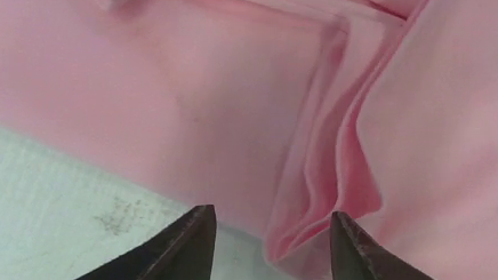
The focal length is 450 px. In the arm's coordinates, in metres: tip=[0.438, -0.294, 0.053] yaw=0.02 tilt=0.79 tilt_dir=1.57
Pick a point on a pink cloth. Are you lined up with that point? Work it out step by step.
Pink cloth: pixel (420, 63)
Spot straight below the gripper: (272, 207)
Offset right in the picture ≈ 0.053 m
Offset up in the picture ≈ 0.054 m
Picture right, in the arm's axes = (cos(yaw), sin(yaw)) = (cos(0.02), sin(0.02)) = (1.000, 0.020)
Picture up, in the arm's axes = (-sin(yaw), cos(yaw)) = (-0.020, 1.000)
Move = offset right × picture right + offset up × picture up = 0.053 × (1.000, 0.020) + 0.054 × (-0.020, 1.000) = (0.052, 0.055) m
Target = tip + move = (0.438, -0.294) + (0.052, 0.055) = (0.490, -0.239) m
Length of the move = √(0.052² + 0.055²) = 0.076 m
Lined up (within 0.02 m)? 0.076 ≥ 0.02, so no
